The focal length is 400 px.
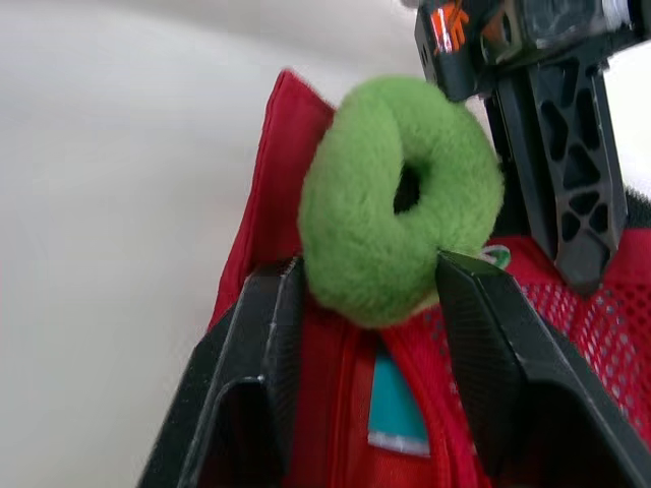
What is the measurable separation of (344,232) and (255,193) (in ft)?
0.071

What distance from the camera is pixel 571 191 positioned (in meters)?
0.105

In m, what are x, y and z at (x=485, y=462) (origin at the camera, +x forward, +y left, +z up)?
(0.070, -0.028, -0.039)

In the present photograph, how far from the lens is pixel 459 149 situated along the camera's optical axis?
9.8cm

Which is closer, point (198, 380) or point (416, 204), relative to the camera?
point (198, 380)

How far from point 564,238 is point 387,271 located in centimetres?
5.7

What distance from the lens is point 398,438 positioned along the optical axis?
0.098m

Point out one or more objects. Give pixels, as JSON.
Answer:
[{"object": "green fuzzy ring", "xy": [392, 203]}]

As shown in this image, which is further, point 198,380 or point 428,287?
point 428,287

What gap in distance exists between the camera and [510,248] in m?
0.117

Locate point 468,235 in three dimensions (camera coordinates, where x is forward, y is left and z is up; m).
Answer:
(0.095, -0.034, 0.002)

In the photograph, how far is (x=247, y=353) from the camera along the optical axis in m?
0.061

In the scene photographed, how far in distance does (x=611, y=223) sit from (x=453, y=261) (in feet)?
0.175

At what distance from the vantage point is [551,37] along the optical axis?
8.5 centimetres

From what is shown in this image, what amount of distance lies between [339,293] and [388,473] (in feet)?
0.153

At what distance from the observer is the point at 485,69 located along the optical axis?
10.1 cm

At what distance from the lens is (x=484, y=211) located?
0.098 metres
